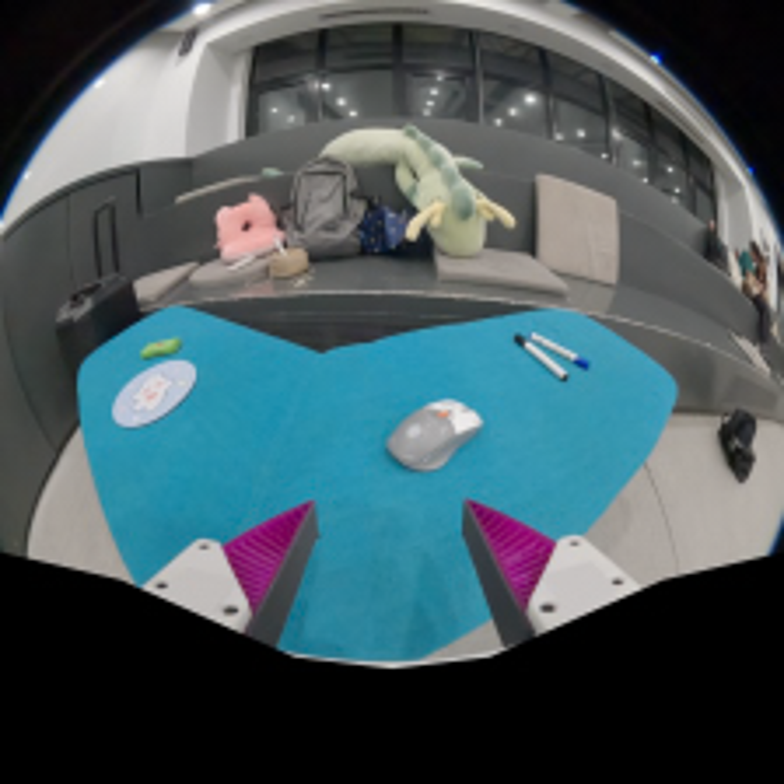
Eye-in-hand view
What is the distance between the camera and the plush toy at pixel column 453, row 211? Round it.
Approximately 88 centimetres.
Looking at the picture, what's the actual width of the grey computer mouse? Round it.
Approximately 6 centimetres.
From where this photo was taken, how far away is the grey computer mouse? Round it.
Approximately 34 centimetres.
